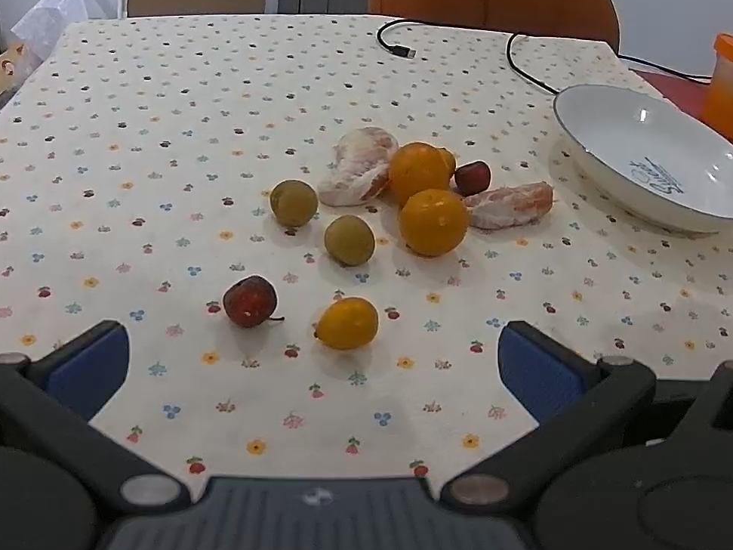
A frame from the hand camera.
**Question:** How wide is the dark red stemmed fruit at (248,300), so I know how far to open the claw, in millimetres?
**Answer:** about 25 millimetres

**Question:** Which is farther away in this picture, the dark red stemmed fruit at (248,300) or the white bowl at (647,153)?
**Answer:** the white bowl

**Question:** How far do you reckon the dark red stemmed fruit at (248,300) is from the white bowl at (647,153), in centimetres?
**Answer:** about 39.6 centimetres

